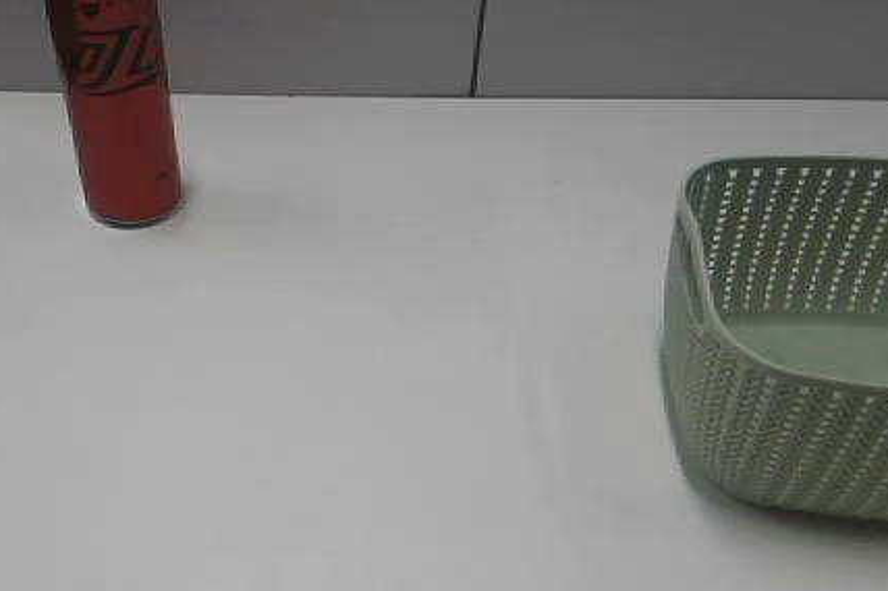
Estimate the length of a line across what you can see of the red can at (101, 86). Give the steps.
Real size ≈ 5.1 cm
Opposite edges: (65, 91), (166, 79)
Size in pixels = √((166 − 65)² + (91 − 79)²) = 102 px
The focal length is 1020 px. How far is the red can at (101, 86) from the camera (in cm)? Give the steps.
Distance = focal length × real size ÷ size in pixels = 1020 × 5.1 ÷ 102 = 51.0 cm
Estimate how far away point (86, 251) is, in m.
0.557
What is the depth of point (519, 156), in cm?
62.8
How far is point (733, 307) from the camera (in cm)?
52.2
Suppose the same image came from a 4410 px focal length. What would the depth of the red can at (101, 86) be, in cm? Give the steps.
Distance = focal length × real size ÷ size in pixels = 4410 × 5.1 ÷ 102 = 220.5 cm
